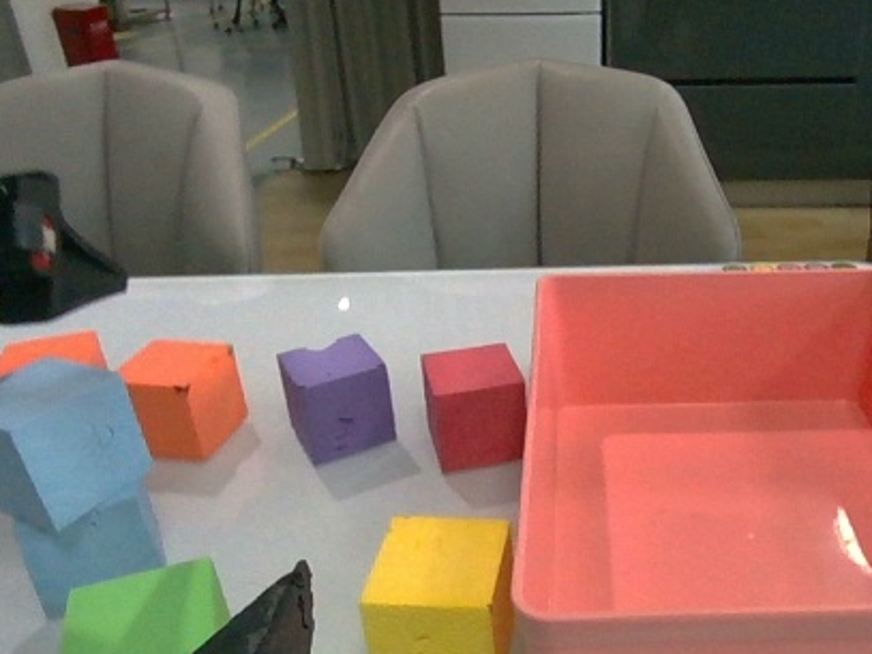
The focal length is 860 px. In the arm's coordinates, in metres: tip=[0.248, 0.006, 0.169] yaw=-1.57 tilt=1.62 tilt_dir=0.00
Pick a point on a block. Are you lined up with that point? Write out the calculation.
Block: at (436, 597)
Going straight down, the gripper lands: below the picture
Gap right in the picture ≈ -0.070 m
Gap up in the picture ≈ 0.216 m
Picture right, in the arm's axes = (cos(yaw), sin(yaw)) = (cos(-1.57), sin(-1.57)) = (0.001, -1.000)
Picture up, in the arm's axes = (-sin(yaw), cos(yaw)) = (1.000, 0.001)
Move = gap right · picture right + gap up · picture up = -0.070 · (0.001, -1.000) + 0.216 · (1.000, 0.001) = (0.216, 0.070) m
Target = tip + move = (0.248, 0.006) + (0.216, 0.070) = (0.464, 0.076) m
Length of the move = √(0.216² + 0.070²) = 0.227 m
Lined up (within 0.02 m)? 0.227 ≥ 0.02, so no
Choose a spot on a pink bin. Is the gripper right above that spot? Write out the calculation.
Pink bin: at (787, 515)
Going straight down, the gripper lands: below the picture
Gap right in the picture ≈ 0.123 m
Gap up in the picture ≈ 0.353 m
Picture right, in the arm's axes = (cos(yaw), sin(yaw)) = (cos(-1.57), sin(-1.57)) = (0.001, -1.000)
Picture up, in the arm's axes = (-sin(yaw), cos(yaw)) = (1.000, 0.001)
Move = gap right · picture right + gap up · picture up = 0.123 · (0.001, -1.000) + 0.353 · (1.000, 0.001) = (0.353, -0.123) m
Target = tip + move = (0.248, 0.006) + (0.353, -0.123) = (0.601, -0.117) m
Length of the move = √(0.353² + (-0.123)²) = 0.374 m
Lined up (within 0.02 m)? 0.374 ≥ 0.02, so no
